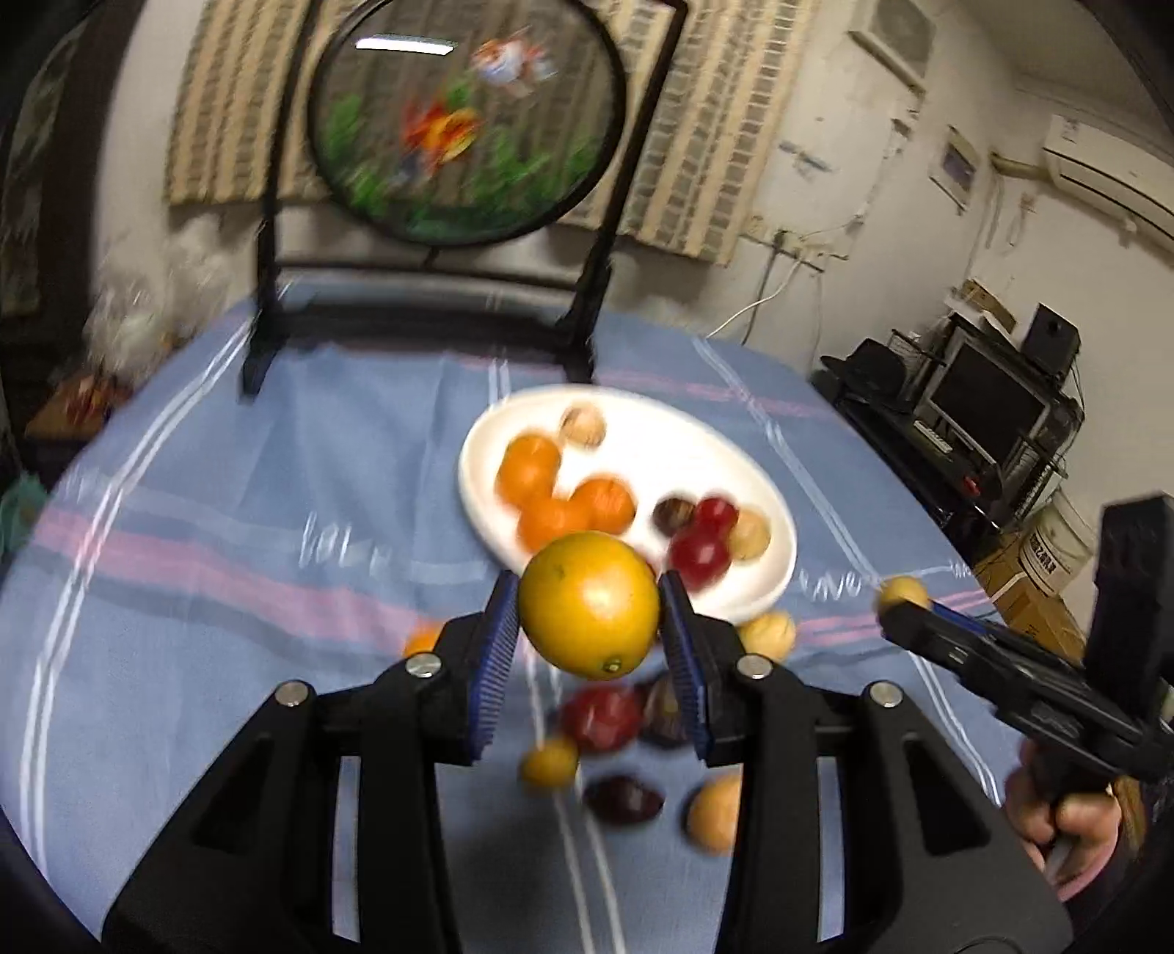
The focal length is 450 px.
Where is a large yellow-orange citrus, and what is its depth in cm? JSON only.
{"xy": [589, 615], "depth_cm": 10.4}
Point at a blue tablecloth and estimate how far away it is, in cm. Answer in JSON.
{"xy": [221, 514], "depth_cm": 21.9}
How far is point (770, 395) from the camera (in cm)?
57.9
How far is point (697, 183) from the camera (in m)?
0.848
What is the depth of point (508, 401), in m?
0.360
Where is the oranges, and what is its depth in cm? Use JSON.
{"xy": [562, 503], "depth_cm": 26.4}
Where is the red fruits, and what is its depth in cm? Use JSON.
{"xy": [701, 547], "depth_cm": 26.9}
